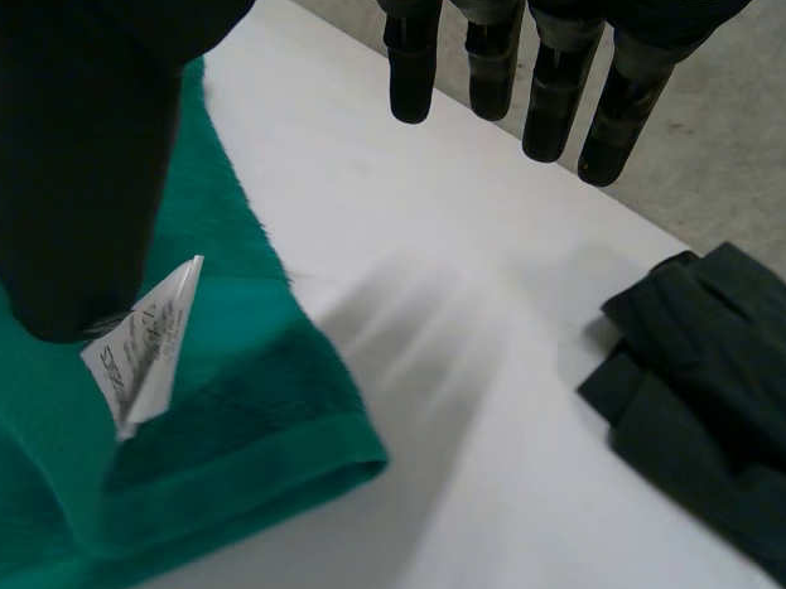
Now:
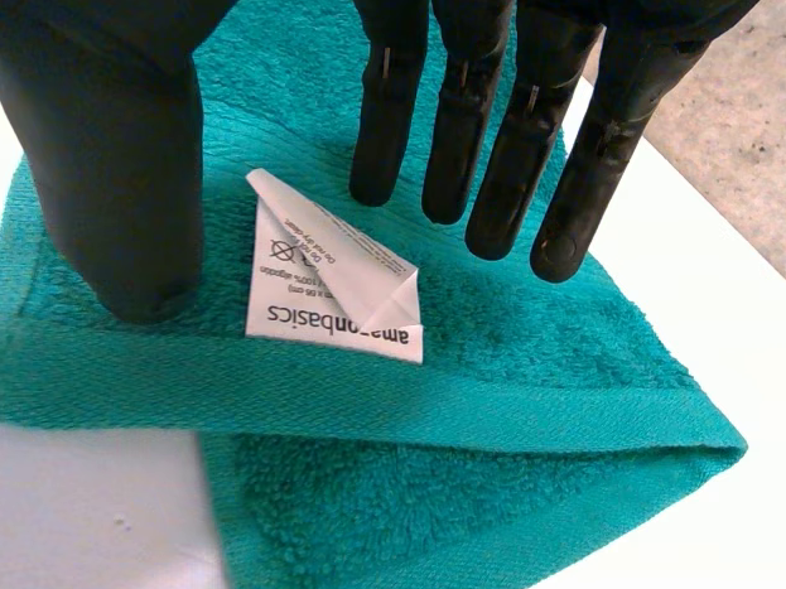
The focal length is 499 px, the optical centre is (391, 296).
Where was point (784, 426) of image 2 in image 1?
[524, 326]
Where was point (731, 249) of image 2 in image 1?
[509, 166]
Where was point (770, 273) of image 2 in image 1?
[554, 174]
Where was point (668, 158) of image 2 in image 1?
[450, 94]
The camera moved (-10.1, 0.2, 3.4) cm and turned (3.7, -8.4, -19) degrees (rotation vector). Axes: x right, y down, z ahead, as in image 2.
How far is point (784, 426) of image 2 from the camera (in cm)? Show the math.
In image 1: (524, 326)
Lens distortion: small
Without the rotation = (524, 326) rotated by (-3.7, 8.4, 19) degrees = (582, 417)
Disparity in x = 582 - 784 = -202 px
Pixels from centre = 582 - 391 = 191 px
Depth = (focal length × move right - pixels from centre × move ahead) / disparity = (499 × (-10.1) - 191 × 3.4) / (-202) = (-5039.9 - 649.4) / (-202) = -5689.3 / (-202) = 28.2 cm
